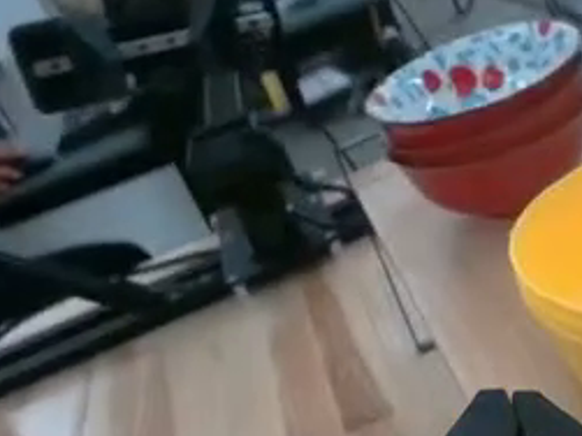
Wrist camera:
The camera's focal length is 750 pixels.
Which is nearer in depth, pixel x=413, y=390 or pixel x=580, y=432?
pixel x=580, y=432
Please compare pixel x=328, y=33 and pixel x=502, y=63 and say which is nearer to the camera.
pixel x=502, y=63
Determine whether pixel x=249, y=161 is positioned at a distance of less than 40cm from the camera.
nope
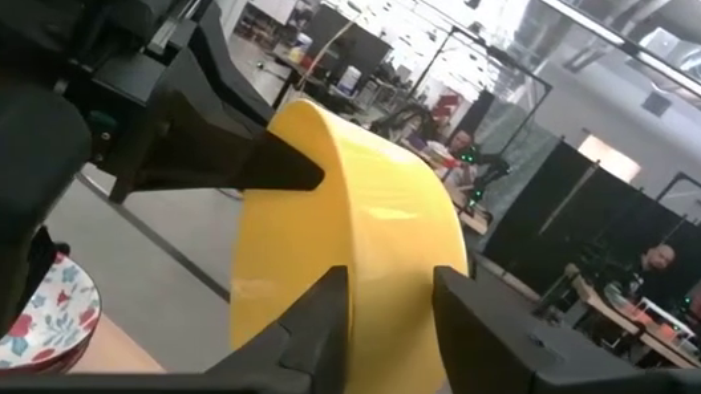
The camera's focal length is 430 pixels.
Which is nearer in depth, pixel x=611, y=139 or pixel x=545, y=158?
pixel x=611, y=139
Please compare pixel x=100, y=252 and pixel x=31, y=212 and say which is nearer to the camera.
pixel x=31, y=212
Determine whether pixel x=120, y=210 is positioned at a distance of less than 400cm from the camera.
yep
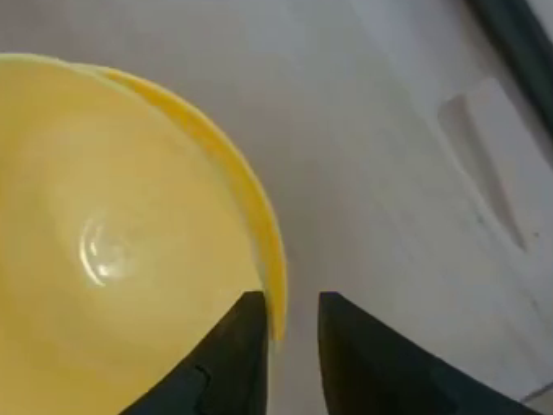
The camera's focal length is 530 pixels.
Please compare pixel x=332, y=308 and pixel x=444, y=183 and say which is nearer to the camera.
pixel x=332, y=308
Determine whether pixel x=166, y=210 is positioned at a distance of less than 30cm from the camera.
yep
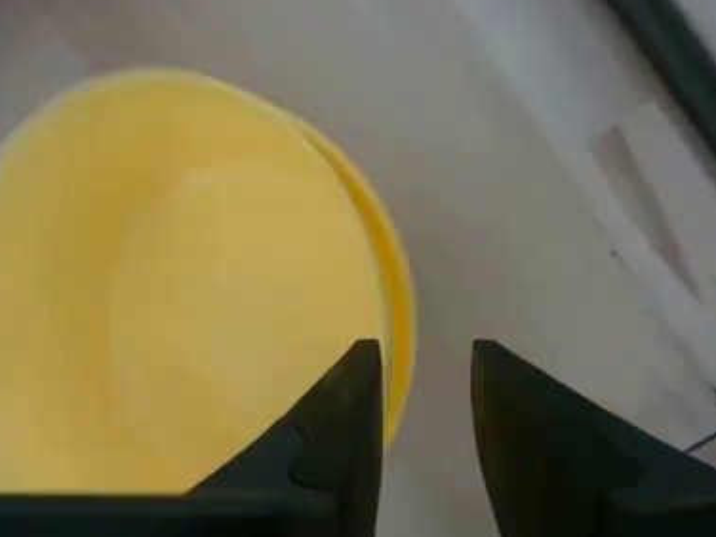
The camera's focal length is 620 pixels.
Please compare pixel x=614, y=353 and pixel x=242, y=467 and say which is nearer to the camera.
pixel x=242, y=467
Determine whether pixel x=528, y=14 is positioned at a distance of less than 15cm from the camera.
nope
